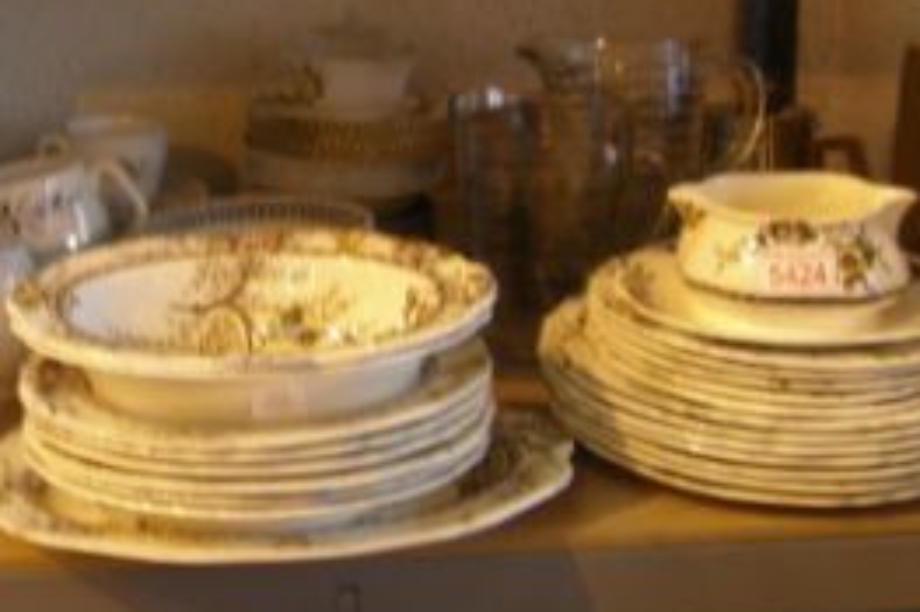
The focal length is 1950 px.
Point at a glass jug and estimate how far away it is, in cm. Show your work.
Location: (655, 117)
Opposite edges: (522, 47), (743, 162)
Size in the image = √((743 - 522)² + (162 - 47)²) = 249 px
Real size ≈ 16.4 cm
Depth = focal length × real size / size in the image = 1950 × 16.4 / 249 = 128.4 cm
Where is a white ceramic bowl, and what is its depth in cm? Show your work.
Location: (253, 319)
Opposite edges: (12, 326), (491, 312)
Size in the image = √((491 - 12)² + (326 - 312)²) = 479 px
Real size ≈ 25.0 cm
Depth = focal length × real size / size in the image = 1950 × 25.0 / 479 = 101.8 cm
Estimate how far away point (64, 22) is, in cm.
154.0
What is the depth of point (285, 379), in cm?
91.7
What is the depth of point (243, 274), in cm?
105.7
